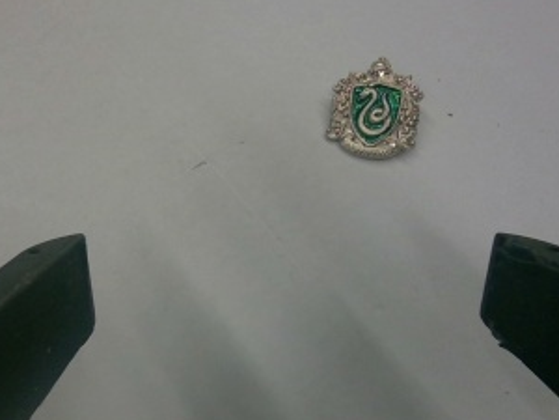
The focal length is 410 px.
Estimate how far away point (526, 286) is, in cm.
7.9
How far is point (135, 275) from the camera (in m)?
0.138
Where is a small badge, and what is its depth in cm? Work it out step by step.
Pixel: (379, 96)
Endpoints: (367, 157), (384, 58)
Apparent size = √((384 - 367)² + (157 - 58)²) = 100 px
Actual size ≈ 3.9 cm
Depth = focal length · actual size / apparent size = 410 · 3.9 / 100 = 16.0 cm
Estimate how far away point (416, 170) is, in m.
0.153
